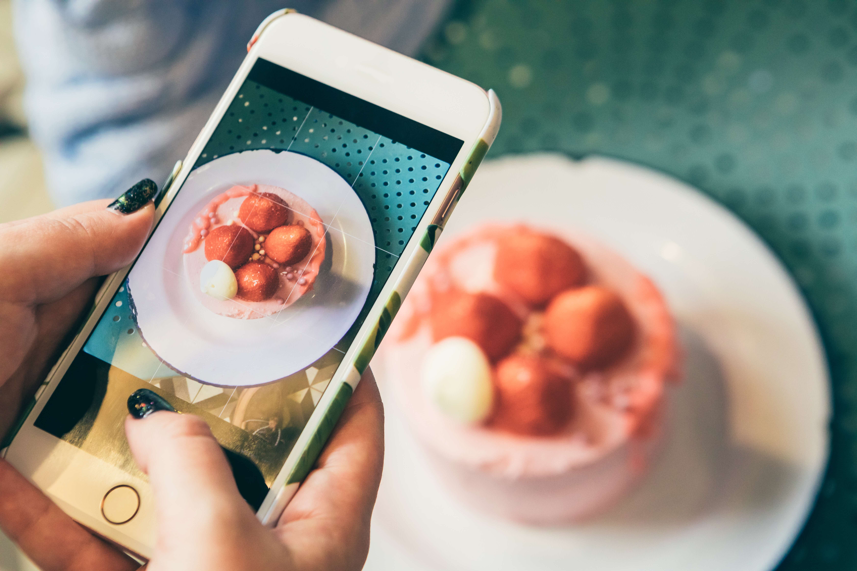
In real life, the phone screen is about 10.8 centimetres long.
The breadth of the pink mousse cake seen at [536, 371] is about 9.2 centimetres.
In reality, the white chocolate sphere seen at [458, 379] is 2.2 centimetres wide.
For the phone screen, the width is 5.4 centimetres.
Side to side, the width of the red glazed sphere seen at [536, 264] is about 3.0 centimetres.
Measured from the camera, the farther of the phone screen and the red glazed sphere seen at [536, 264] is the red glazed sphere.
